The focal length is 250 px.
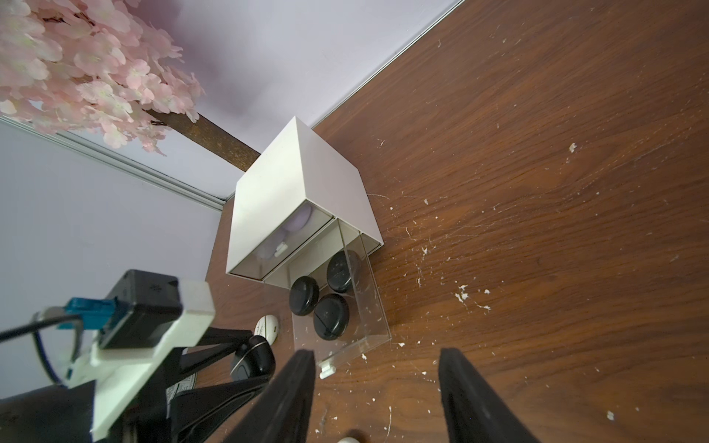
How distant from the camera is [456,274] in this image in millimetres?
285

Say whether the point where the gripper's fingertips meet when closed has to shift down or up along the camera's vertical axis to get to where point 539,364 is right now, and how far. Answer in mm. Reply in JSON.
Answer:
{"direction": "down", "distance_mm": 63}

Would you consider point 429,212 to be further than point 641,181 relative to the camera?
Yes

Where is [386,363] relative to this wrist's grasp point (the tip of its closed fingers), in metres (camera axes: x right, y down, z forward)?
(0.024, 0.106, 0.201)

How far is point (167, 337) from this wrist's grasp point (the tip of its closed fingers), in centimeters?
13.2

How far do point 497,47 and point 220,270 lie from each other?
78.4 centimetres

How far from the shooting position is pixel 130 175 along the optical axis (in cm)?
74.9

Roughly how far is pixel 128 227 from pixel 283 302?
574mm

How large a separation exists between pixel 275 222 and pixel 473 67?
0.369 m

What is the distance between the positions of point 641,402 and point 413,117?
1.325ft

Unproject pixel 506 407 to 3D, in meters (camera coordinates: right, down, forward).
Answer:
(0.037, 0.046, 0.066)

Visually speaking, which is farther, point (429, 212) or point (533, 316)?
point (429, 212)

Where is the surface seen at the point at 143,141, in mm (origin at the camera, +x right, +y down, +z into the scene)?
(-410, -140, 454)

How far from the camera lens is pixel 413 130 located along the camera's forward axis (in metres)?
0.419

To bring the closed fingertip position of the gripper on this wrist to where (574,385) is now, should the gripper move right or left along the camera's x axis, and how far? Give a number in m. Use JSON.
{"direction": "right", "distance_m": 0.163}

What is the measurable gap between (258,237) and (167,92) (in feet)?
1.016

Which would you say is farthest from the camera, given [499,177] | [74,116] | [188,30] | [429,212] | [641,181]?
[188,30]

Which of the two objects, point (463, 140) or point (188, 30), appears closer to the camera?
point (463, 140)

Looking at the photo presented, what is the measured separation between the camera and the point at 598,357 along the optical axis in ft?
0.629

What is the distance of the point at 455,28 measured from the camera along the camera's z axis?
45.0 cm

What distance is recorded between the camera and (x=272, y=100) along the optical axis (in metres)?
0.618

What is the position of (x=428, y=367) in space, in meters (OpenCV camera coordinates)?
(0.066, 0.145, 0.266)

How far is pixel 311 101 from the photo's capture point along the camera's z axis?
62.4 centimetres

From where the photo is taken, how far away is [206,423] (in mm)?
193

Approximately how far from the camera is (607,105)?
0.830ft

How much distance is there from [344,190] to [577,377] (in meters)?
0.305

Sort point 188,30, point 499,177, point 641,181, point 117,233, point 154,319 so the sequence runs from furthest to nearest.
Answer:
1. point 117,233
2. point 188,30
3. point 499,177
4. point 641,181
5. point 154,319
